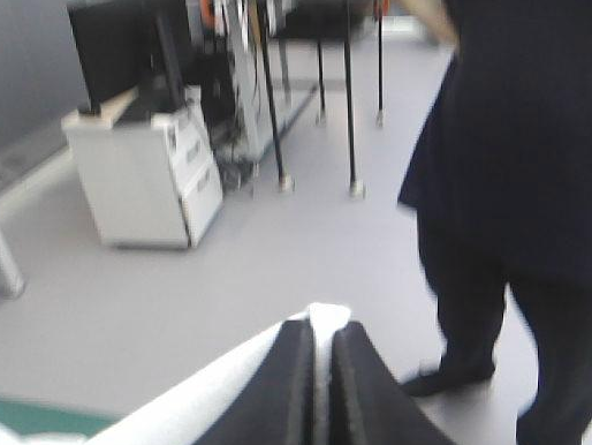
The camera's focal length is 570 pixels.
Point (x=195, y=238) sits 235.2 centimeters from the camera.
